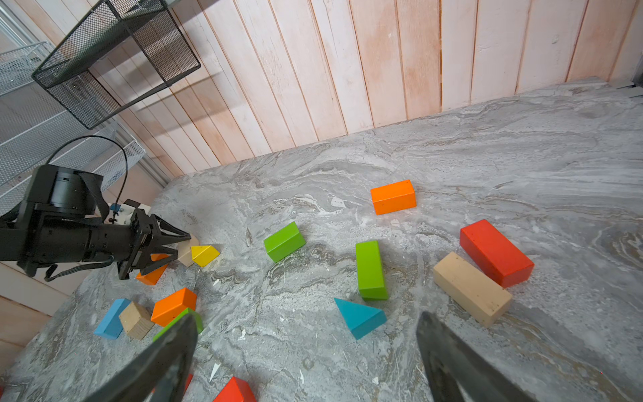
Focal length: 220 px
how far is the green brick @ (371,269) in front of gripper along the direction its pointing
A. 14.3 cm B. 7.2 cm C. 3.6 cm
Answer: A
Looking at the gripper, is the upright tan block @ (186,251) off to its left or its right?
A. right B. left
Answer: B
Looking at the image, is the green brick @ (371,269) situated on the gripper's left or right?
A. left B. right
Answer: B
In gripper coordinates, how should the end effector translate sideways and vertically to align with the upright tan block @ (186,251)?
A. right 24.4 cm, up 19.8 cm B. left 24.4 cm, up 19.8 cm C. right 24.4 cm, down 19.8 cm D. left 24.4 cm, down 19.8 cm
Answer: D
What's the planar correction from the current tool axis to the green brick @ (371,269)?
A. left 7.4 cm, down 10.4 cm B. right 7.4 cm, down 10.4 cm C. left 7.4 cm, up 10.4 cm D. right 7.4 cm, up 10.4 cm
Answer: B
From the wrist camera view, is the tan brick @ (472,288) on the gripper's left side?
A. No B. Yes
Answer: A
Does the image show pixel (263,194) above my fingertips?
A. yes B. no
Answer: A
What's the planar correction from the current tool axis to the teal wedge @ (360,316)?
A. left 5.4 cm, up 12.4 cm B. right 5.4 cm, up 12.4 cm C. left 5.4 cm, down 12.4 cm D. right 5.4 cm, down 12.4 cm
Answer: D
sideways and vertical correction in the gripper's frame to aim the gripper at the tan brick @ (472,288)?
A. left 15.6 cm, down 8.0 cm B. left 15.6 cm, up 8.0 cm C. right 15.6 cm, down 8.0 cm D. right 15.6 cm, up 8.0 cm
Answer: C
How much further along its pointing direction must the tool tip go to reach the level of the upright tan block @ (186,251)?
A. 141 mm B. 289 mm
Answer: B
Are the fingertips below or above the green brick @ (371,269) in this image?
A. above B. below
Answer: B
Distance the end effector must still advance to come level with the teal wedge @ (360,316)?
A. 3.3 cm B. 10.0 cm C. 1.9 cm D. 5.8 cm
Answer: B
